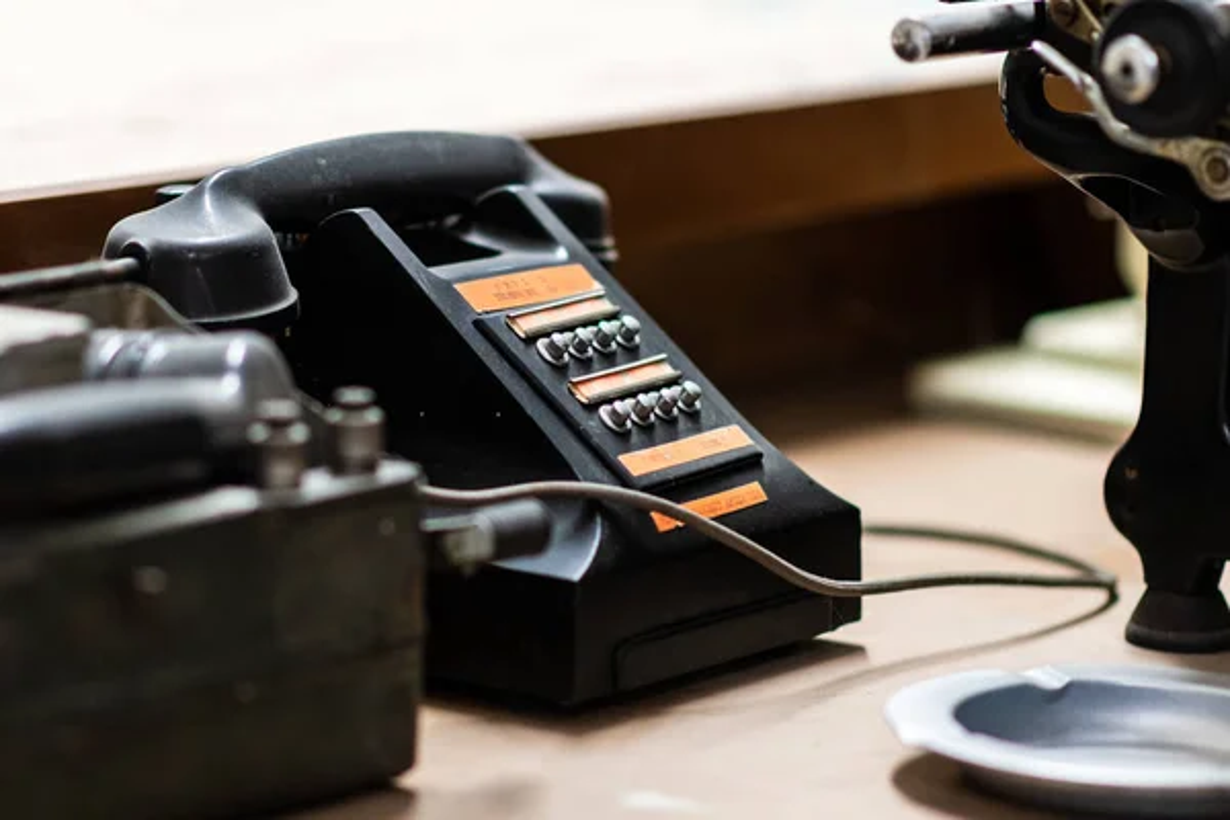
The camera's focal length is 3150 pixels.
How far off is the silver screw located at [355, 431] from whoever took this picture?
It's about 1046 millimeters away.
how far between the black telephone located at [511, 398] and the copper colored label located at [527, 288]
Looks like 69 millimeters.
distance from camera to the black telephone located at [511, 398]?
The camera is 1230 millimeters from the black telephone located at [511, 398].
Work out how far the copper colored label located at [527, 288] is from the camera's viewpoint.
Maybe 1283 millimeters.
